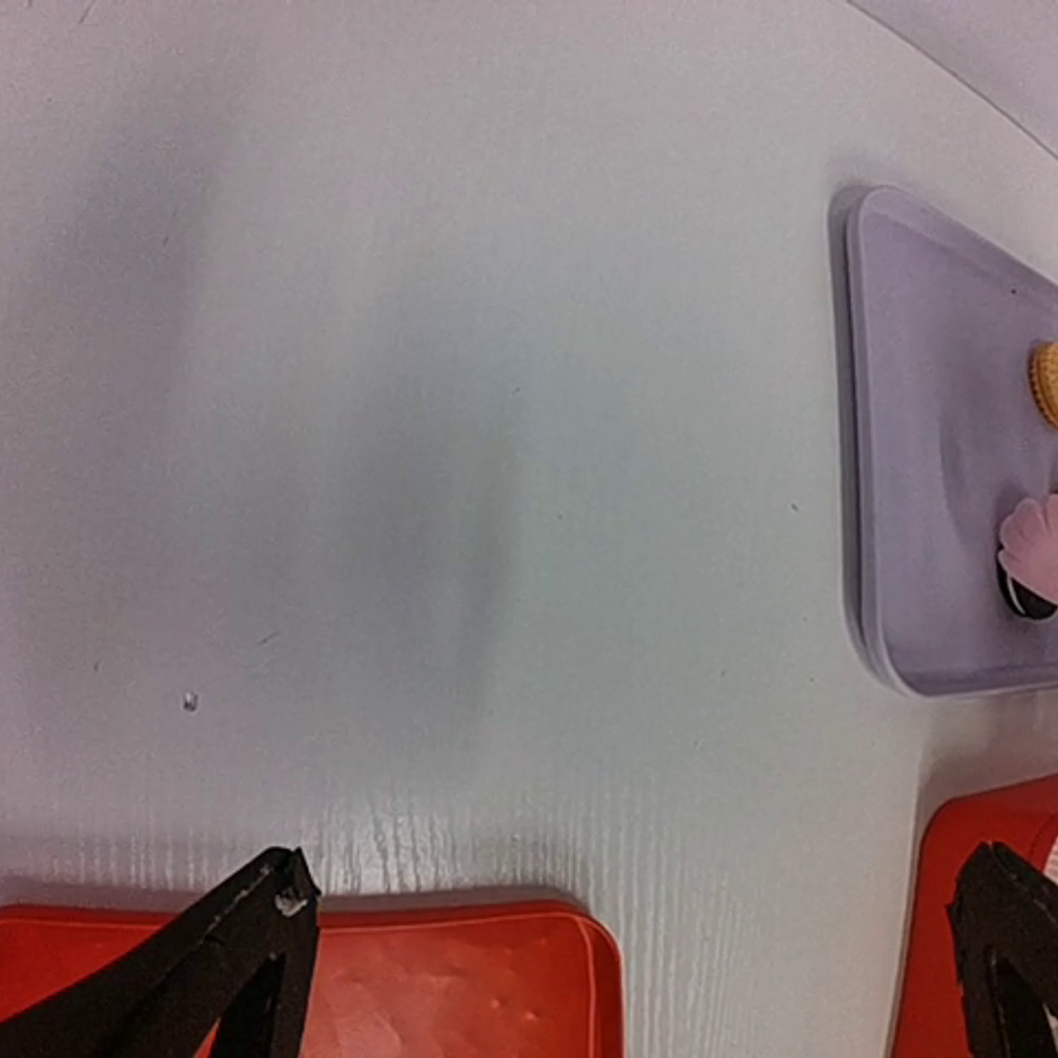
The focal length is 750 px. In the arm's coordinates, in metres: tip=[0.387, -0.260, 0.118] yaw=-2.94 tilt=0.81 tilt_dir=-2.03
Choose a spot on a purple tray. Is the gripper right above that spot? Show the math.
Purple tray: pixel (957, 441)
Going straight down, the gripper lands at: (410, 777)
Error right in the image ≈ 0.228 m
Error up in the image ≈ 0.122 m
Image right, in the arm's axes = (cos(yaw), sin(yaw)) = (cos(-2.94), sin(-2.94)) = (-0.980, -0.200)
Image up, in the arm's axes = (-sin(yaw), cos(yaw)) = (0.200, -0.980)
Move = error right · image right + error up · image up = 0.228 · (-0.980, -0.200) + 0.122 · (0.200, -0.980) = (-0.199, -0.165) m
New position = tip + move = (0.387, -0.260) + (-0.199, -0.165) = (0.188, -0.425) m
Distance to move = √((-0.199)² + (-0.165)²) = 0.259 m
Lined up (within 0.02 m)? 0.259 ≥ 0.02, so no
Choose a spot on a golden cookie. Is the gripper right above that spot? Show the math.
Golden cookie: pixel (1056, 375)
Going straight down, the gripper lands at: (410, 777)
Error right in the image ≈ 0.315 m
Error up in the image ≈ 0.169 m
Image right, in the arm's axes = (cos(yaw), sin(yaw)) = (cos(-2.94), sin(-2.94)) = (-0.980, -0.200)
Image up, in the arm's axes = (-sin(yaw), cos(yaw)) = (0.200, -0.980)
Move = error right · image right + error up · image up = 0.315 · (-0.980, -0.200) + 0.169 · (0.200, -0.980) = (-0.275, -0.229) m
New position = tip + move = (0.387, -0.260) + (-0.275, -0.229) = (0.112, -0.489) m
Distance to move = √((-0.275)² + (-0.229)²) = 0.358 m
Lined up (within 0.02 m)? 0.358 ≥ 0.02, so no
